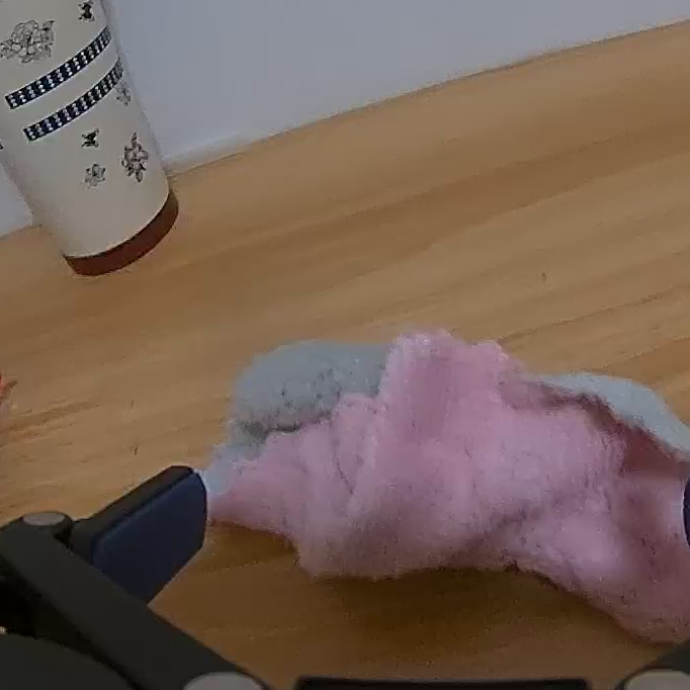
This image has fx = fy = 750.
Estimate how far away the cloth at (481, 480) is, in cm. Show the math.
Actual size ≈ 5.6 cm
Edges: (465, 567), (506, 353)
Size in pixels = √((506 − 465)² + (567 − 353)²) = 218 px
Distance from the camera = focal length × actual size ÷ size in pixels = 750 × 5.6 ÷ 218 = 19.3 cm
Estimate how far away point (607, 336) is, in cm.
25.2
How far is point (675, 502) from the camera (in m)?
0.169
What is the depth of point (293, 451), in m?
0.192
